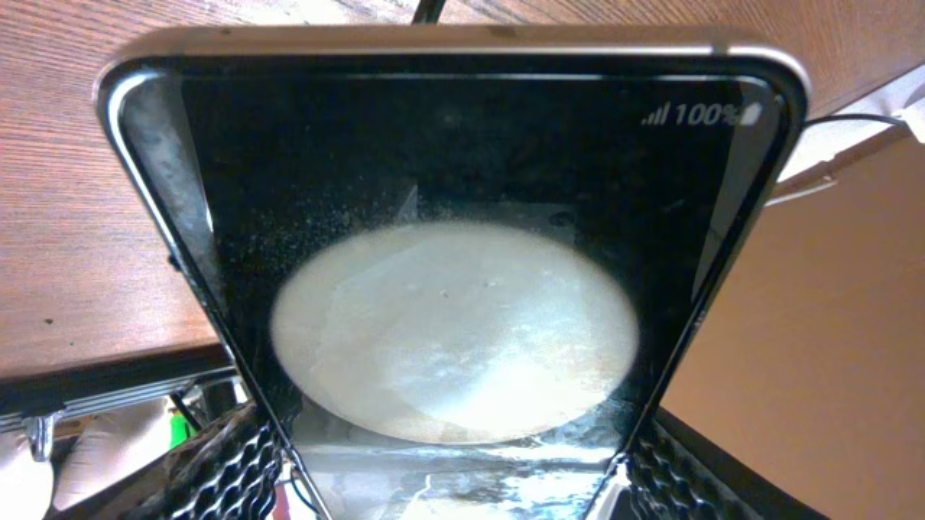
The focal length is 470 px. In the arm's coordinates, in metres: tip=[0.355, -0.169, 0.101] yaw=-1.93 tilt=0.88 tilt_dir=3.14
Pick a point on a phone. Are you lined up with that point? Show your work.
Phone: at (454, 201)
Spot straight below the gripper: (458, 427)
Offset right in the image ≈ 0.010 m
Offset up in the image ≈ 0.048 m
Image right, in the arm's axes = (cos(yaw), sin(yaw)) = (cos(-1.93), sin(-1.93)) = (-0.352, -0.936)
Image up, in the arm's axes = (-sin(yaw), cos(yaw)) = (0.936, -0.352)
Move = offset right · image right + offset up · image up = 0.010 · (-0.352, -0.936) + 0.048 · (0.936, -0.352) = (0.041, -0.026) m
Goal = tip + move = (0.355, -0.169) + (0.041, -0.026) = (0.396, -0.195) m
Distance to move = √(0.041² + (-0.026)²) = 0.049 m
Lined up (within 0.02 m)? 0.049 ≥ 0.02, so no
